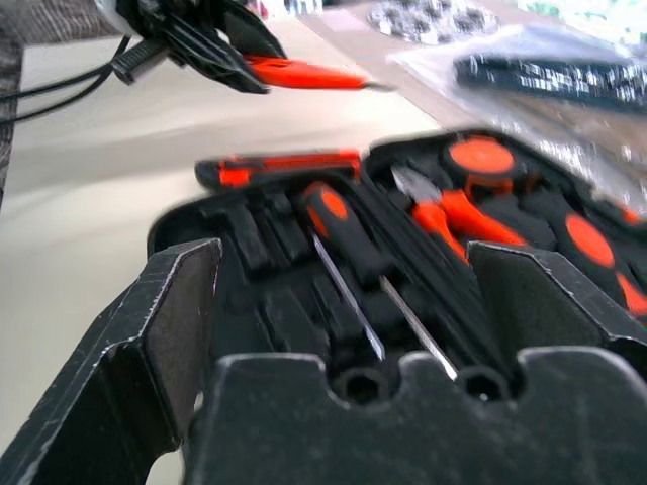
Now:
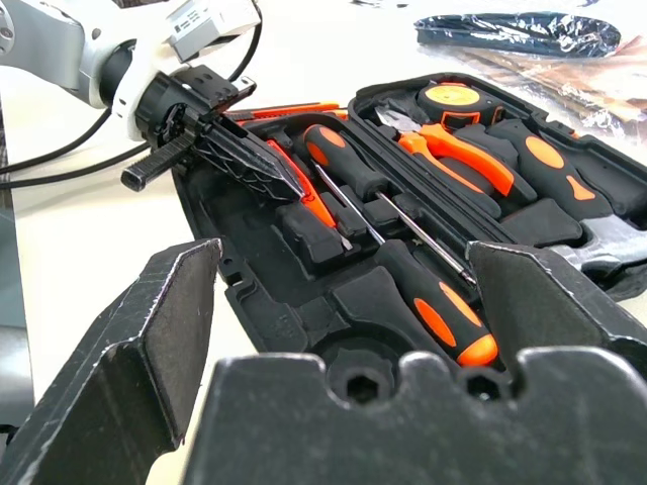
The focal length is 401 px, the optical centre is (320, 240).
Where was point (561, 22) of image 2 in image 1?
[623, 72]
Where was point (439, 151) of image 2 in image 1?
[459, 228]
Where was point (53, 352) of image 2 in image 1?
out of view
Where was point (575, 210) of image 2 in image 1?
hidden
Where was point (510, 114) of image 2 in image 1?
[549, 184]
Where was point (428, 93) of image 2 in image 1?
[453, 152]
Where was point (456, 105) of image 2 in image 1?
[485, 169]
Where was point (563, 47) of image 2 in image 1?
[624, 101]
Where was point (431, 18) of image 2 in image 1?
[472, 59]
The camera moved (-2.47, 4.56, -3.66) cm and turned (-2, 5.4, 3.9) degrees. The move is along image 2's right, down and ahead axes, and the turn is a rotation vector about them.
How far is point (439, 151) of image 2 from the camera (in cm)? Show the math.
In image 1: (459, 228)
Lens distortion: small
Corrected for the turn = (459, 228) rotated by (2, -5.4, -3.9) degrees = (417, 207)
Parallax in y = 207 - 151 = 56 px
Pixels from centre = 207 - 240 = -33 px
Depth = (focal length * move down - pixels from centre * move ahead) / parallax = (401 * 4.56 - (-33) * (-3.66)) / 56 = (1828.56 - 120.78) / 56 = 1707.78 / 56 = 30.5 cm
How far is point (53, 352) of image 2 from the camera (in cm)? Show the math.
In image 1: out of view, so can't triangulate
Depth by eye ≈ 21.2 cm
